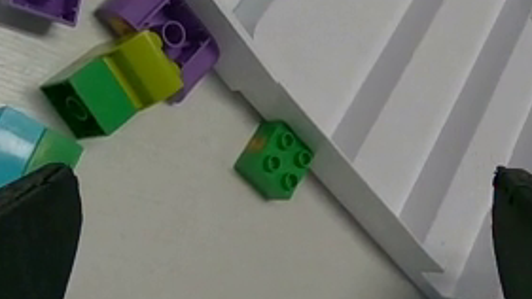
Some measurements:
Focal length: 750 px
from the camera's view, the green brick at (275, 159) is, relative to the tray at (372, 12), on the left.
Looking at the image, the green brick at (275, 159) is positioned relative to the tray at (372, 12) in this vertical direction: down.
